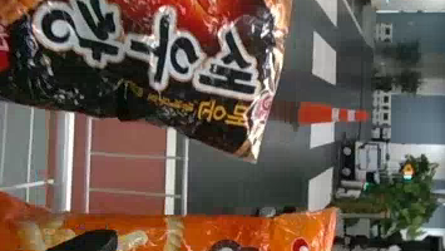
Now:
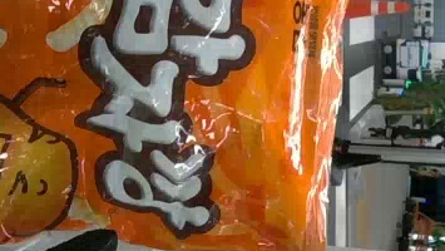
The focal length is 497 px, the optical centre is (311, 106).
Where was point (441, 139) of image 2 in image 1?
[398, 249]
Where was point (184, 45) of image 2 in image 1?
out of view
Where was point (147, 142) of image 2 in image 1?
out of view
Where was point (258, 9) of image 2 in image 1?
out of view
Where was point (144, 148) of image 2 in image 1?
out of view
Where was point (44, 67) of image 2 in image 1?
out of view
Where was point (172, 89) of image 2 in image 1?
out of view
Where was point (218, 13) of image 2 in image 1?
out of view
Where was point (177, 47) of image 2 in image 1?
out of view
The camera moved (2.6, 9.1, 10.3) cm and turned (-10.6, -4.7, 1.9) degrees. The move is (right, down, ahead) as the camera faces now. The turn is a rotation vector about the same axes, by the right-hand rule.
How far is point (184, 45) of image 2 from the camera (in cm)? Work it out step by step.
Match in image 1: out of view, so can't triangulate
Depth ≈ 20.7 cm
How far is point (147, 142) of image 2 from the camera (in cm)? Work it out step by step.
Match in image 1: out of view, so can't triangulate
Depth ≈ 20.7 cm
